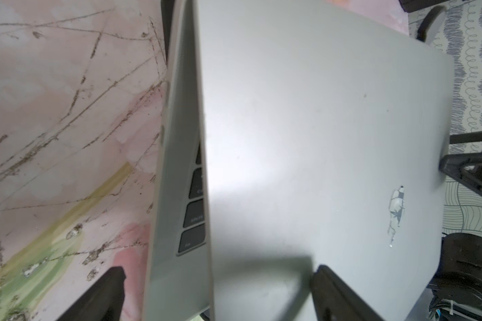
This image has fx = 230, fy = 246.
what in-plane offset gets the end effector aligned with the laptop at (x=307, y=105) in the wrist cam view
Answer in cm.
right: 3.4 cm, up: 6.3 cm
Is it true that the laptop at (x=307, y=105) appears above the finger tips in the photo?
yes
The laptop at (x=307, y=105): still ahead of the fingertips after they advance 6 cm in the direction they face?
no
